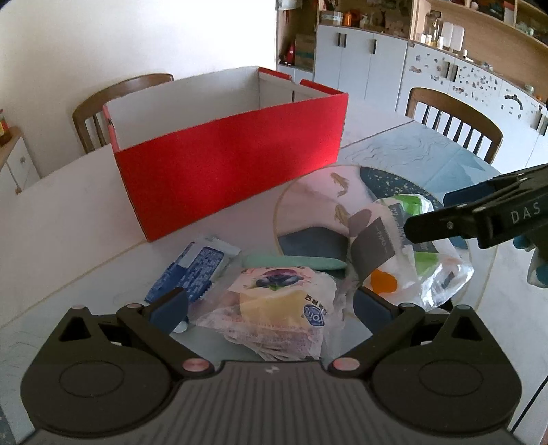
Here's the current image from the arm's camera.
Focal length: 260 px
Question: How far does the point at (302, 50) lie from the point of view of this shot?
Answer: approx. 91.9 inches

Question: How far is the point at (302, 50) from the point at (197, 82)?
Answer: approx. 105.1 inches

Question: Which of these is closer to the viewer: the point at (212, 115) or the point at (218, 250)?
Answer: the point at (218, 250)

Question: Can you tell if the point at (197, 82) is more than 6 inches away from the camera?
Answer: yes

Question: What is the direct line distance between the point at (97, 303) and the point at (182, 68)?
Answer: approx. 43.8 inches

